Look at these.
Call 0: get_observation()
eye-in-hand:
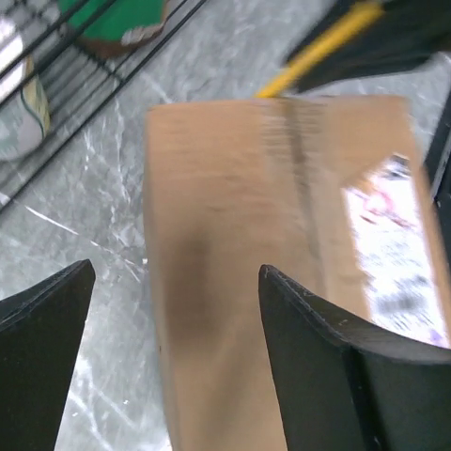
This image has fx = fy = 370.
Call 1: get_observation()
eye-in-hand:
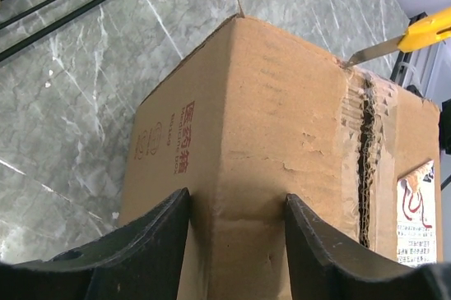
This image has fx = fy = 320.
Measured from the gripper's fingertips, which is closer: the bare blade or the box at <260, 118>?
box
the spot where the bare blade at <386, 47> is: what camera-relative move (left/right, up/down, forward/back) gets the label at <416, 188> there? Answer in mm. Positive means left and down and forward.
36, -79, -38
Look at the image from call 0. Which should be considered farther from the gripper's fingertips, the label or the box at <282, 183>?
label
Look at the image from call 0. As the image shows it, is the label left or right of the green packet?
right
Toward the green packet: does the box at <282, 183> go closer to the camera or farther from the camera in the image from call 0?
farther
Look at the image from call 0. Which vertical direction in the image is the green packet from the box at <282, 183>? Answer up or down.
up
